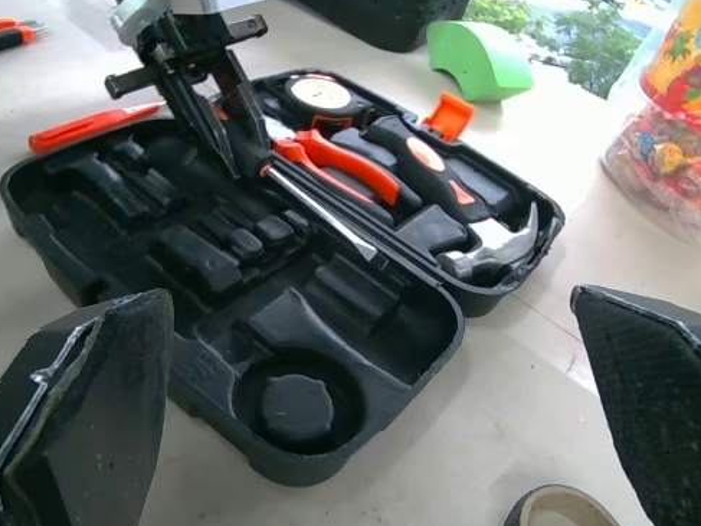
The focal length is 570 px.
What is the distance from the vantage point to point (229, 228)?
1.026 feet

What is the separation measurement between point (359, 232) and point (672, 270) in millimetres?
232

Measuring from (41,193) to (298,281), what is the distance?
152 millimetres

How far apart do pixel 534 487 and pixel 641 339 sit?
203mm

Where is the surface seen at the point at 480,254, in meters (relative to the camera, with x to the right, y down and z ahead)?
(0.075, -0.005, 0.336)

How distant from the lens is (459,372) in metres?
0.297

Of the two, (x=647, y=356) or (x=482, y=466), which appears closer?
(x=647, y=356)

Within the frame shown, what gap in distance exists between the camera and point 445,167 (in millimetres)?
379

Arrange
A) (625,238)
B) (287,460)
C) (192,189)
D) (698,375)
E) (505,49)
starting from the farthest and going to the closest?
(505,49) > (625,238) > (192,189) > (287,460) > (698,375)

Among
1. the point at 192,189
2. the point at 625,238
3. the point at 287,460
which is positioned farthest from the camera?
the point at 625,238

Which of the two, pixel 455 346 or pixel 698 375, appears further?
pixel 455 346

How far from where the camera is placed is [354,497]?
239mm

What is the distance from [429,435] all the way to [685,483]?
201 mm

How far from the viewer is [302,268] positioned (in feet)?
0.998

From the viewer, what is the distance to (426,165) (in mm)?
372

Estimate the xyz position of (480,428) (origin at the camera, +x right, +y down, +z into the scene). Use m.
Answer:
(0.061, 0.079, 0.275)

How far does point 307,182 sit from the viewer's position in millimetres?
335

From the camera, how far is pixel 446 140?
40.8 cm

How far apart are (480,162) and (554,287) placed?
10.3 centimetres

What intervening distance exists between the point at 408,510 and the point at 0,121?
0.346 meters

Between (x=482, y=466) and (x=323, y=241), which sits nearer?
(x=482, y=466)

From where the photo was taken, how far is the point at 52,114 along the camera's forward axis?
0.375 m

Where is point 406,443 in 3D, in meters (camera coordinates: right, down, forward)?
(0.025, 0.082, 0.263)
